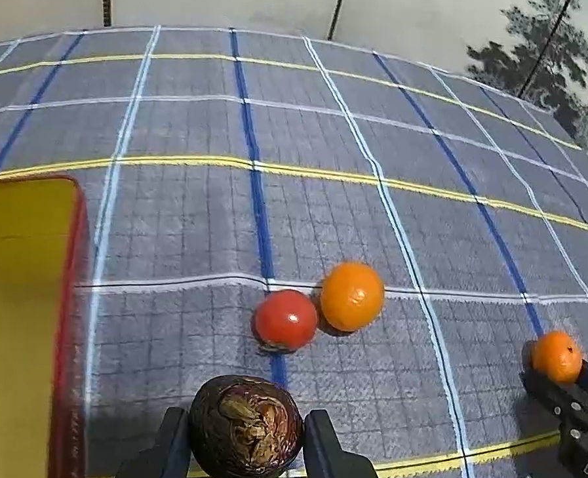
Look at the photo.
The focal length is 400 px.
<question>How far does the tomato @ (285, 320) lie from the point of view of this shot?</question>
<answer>0.188 m</answer>
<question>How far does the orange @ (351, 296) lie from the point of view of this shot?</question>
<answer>0.203 m</answer>
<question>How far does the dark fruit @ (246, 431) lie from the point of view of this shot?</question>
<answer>0.099 m</answer>
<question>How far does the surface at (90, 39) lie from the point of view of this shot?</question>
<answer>0.438 m</answer>
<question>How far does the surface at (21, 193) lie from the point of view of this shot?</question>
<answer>0.187 m</answer>
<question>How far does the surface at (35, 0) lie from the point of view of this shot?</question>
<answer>0.687 m</answer>
